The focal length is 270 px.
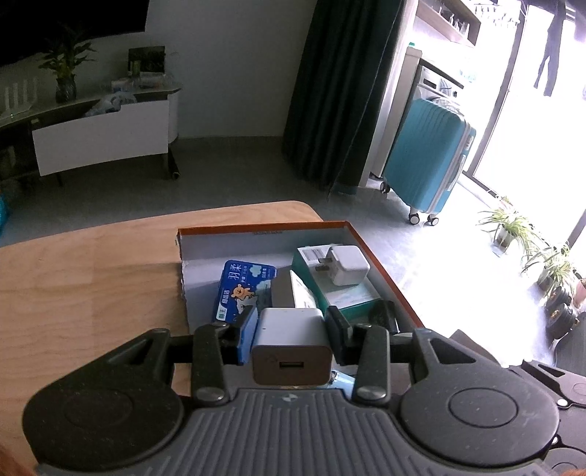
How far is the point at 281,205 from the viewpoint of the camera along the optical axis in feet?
1.52

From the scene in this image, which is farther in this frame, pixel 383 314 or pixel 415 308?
pixel 415 308

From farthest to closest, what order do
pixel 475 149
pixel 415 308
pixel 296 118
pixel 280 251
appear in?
1. pixel 475 149
2. pixel 296 118
3. pixel 415 308
4. pixel 280 251

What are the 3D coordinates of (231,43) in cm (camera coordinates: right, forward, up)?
(-31.5, 111.8, 108.9)

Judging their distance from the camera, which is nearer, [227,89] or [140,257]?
[140,257]

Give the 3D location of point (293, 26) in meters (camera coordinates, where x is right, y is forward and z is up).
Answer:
(0.010, 1.141, 1.235)

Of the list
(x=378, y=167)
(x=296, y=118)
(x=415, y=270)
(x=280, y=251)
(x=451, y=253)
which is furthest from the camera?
(x=378, y=167)

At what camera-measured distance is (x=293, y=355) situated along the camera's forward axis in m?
0.11

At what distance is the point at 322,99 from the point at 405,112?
0.55m

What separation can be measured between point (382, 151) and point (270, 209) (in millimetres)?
1398

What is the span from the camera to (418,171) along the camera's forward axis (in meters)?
1.24

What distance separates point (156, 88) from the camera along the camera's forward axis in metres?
0.95

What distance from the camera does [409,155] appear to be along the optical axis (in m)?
1.31

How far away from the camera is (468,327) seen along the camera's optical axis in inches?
34.79

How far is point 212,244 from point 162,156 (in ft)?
4.04

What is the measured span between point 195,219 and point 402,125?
4.855ft

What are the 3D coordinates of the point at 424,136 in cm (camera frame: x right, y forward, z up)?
(67.3, 118.0, 57.0)

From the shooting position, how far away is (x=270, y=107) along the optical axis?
1.49m

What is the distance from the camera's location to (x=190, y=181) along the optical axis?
47.73 inches

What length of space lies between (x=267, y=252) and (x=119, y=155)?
0.95 metres

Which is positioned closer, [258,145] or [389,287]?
[389,287]

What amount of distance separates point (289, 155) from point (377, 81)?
702 mm

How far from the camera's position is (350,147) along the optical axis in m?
1.13
